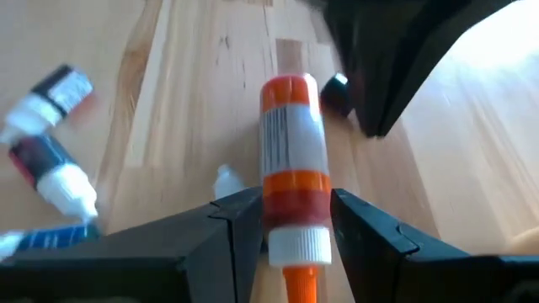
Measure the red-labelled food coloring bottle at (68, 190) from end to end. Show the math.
Actual size ~ 4.9 cm
Edge pixels: (22, 139), (93, 218)
Apparent size = sqrt((93 - 22)**2 + (218 - 139)**2) = 106 px
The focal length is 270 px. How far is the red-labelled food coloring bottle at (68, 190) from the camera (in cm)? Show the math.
Depth = focal length * actual size / apparent size = 270 * 4.9 / 106 = 12.5 cm
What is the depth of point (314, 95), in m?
0.136
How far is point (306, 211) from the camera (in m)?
0.109
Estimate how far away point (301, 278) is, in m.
0.105
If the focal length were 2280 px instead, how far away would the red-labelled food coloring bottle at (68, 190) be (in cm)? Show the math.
Depth = focal length * actual size / apparent size = 2280 * 4.9 / 106 = 105.4 cm
